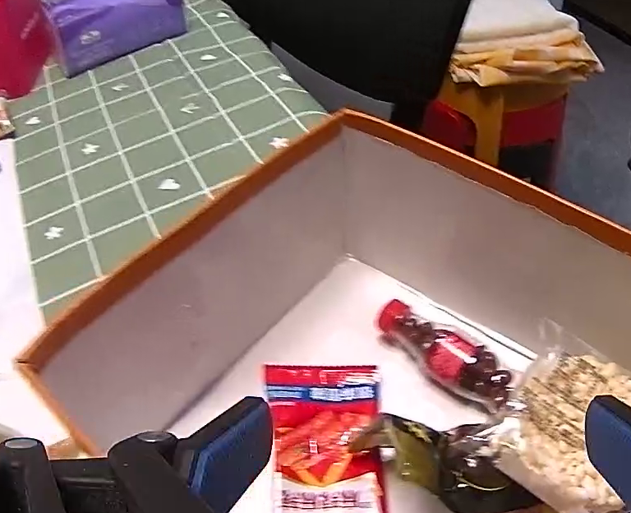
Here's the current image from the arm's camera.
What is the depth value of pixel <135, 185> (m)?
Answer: roughly 0.473 m
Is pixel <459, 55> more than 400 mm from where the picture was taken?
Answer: yes
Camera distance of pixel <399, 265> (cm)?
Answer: roughly 37.0 cm
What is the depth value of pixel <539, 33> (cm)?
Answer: roughly 85.3 cm
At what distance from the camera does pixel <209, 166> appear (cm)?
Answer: roughly 48.2 cm
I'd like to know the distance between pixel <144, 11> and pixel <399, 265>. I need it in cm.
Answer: roughly 43.7 cm
